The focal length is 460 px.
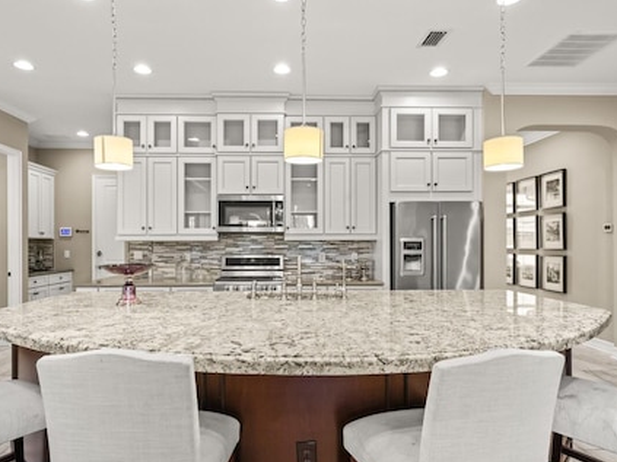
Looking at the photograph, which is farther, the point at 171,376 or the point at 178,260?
the point at 178,260

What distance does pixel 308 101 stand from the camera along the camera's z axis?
4892 millimetres

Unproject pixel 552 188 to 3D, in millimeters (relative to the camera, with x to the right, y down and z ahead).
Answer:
(3092, -538, 6050)

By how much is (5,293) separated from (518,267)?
674 cm

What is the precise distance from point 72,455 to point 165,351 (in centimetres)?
34

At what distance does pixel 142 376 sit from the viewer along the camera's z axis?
1.10 m

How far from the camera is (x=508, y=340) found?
1523mm

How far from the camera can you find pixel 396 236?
4577mm

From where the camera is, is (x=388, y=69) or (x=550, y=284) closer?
(x=388, y=69)

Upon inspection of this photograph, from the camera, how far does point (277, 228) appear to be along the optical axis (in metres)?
4.79

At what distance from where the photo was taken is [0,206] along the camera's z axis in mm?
5475

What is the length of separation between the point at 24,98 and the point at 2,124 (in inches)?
18.5

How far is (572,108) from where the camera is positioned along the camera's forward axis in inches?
187

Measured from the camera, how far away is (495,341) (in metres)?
1.49

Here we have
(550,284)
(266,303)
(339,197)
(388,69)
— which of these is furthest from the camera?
(550,284)

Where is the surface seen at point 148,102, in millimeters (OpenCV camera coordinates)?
(-1683, -1341, 4758)

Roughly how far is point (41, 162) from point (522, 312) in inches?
276

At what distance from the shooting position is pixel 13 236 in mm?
5219

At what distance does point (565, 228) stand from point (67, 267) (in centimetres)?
690

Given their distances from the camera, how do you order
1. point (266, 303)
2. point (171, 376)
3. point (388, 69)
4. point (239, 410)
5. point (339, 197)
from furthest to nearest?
point (339, 197), point (388, 69), point (266, 303), point (239, 410), point (171, 376)

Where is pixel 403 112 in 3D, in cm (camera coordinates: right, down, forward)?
(93, -118, 465)

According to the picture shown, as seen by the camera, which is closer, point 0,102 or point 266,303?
point 266,303

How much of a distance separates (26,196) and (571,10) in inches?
222
